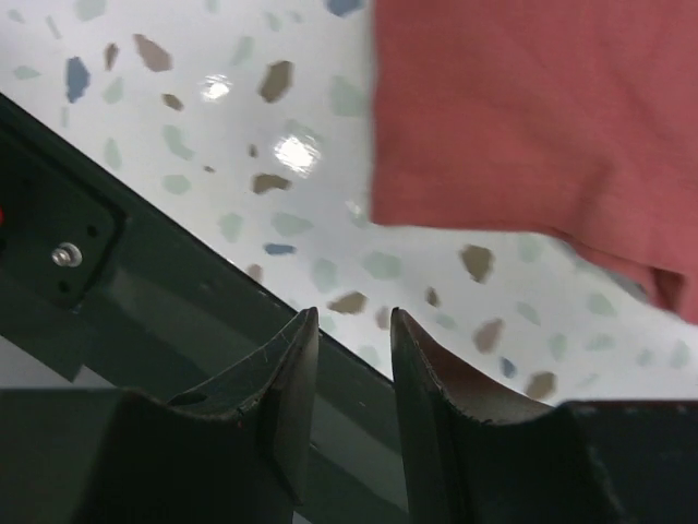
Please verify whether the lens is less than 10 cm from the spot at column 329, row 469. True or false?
False
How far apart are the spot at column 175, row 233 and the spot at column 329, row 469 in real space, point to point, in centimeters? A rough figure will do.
16
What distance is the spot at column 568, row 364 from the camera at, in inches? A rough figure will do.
9
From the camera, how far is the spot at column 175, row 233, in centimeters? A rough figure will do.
23
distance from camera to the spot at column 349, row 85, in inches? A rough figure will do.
8
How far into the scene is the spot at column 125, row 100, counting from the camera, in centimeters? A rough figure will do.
21
